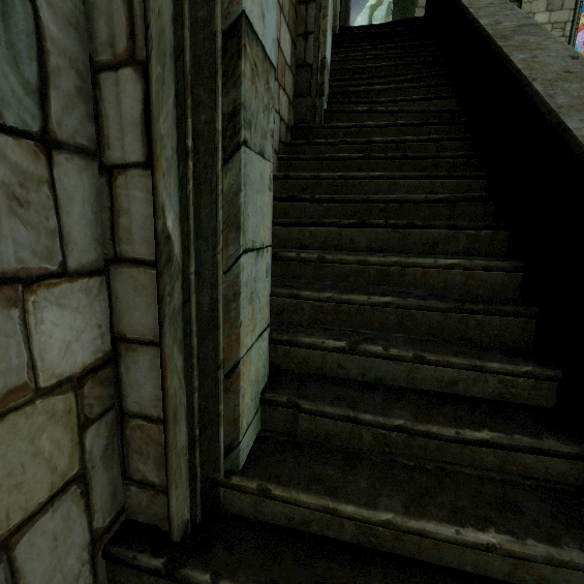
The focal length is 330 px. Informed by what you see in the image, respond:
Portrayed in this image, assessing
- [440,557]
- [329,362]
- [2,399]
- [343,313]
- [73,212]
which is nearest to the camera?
[2,399]

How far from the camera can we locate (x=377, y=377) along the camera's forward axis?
1947mm

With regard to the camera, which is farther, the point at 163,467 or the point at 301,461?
the point at 301,461

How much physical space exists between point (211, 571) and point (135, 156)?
1593 millimetres

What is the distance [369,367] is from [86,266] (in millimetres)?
1521

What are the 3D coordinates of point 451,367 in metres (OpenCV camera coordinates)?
(0.86, 0.41, 1.83)

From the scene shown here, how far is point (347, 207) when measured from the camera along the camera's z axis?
2.96 m

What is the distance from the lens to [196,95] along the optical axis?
1.15m

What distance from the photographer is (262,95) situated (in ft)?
4.62

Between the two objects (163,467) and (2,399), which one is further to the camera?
(163,467)

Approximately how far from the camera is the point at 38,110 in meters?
0.94

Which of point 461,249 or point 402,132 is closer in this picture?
point 461,249

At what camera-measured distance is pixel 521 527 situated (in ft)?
4.35

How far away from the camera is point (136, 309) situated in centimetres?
124

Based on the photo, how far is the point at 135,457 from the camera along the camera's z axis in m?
1.40

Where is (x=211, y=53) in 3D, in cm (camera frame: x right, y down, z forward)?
(-29, -84, 115)

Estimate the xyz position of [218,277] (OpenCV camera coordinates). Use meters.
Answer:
(-0.29, -0.06, 1.30)

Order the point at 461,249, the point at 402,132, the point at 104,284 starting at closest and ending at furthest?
the point at 104,284
the point at 461,249
the point at 402,132

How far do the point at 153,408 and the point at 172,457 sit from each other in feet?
0.68

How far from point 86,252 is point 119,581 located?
4.59 ft

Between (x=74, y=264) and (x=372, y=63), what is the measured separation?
6.29 m

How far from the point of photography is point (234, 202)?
127 centimetres

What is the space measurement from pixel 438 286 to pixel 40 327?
7.35ft
